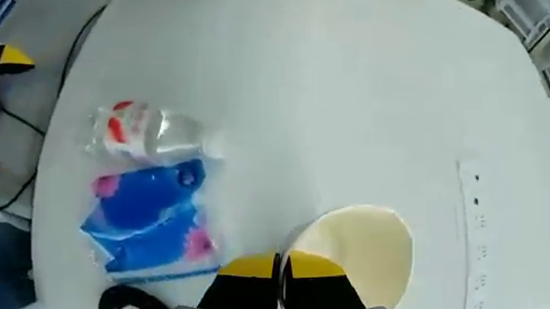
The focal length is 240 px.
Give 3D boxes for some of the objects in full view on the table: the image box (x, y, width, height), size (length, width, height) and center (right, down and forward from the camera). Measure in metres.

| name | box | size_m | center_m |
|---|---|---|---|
| clear plastic bottle | [87, 100, 117, 65] | [0.119, 0.048, 0.056] | [-0.120, -0.012, 0.202] |
| blue plastic packet | [97, 201, 100, 72] | [0.123, 0.040, 0.040] | [-0.114, 0.083, 0.178] |

